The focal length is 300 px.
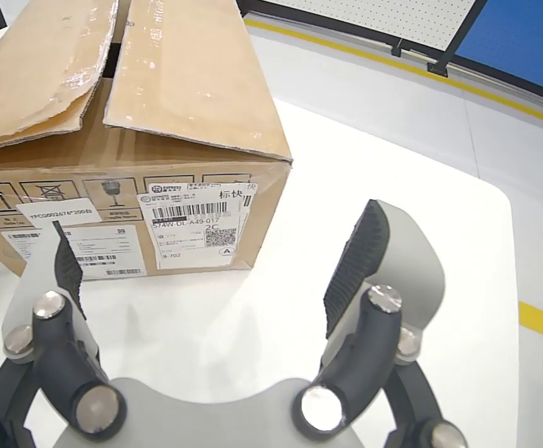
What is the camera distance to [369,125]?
1551 mm

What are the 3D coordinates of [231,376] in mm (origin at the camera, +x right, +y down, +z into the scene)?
(-37, 137, 277)

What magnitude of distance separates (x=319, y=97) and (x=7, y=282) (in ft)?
5.29

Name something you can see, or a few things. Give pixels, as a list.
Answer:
- box (107, 99)

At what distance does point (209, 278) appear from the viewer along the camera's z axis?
32.0 centimetres

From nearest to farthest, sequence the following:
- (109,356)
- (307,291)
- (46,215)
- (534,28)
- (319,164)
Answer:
(46,215) → (109,356) → (307,291) → (319,164) → (534,28)

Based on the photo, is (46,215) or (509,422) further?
(509,422)

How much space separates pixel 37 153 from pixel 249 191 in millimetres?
144

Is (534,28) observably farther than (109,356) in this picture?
Yes

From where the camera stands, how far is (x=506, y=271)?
40.7 cm

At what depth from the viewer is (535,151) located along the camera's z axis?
5.607 ft

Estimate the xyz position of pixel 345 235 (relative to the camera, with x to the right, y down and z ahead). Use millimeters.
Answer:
(87, 19, 390)

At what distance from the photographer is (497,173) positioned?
1533 millimetres

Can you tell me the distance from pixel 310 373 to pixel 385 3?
233.3 centimetres

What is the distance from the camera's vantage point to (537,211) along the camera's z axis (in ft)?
4.71

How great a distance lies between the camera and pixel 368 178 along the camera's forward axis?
45.2 centimetres

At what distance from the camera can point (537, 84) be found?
2.04 meters

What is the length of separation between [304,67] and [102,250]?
1826 millimetres
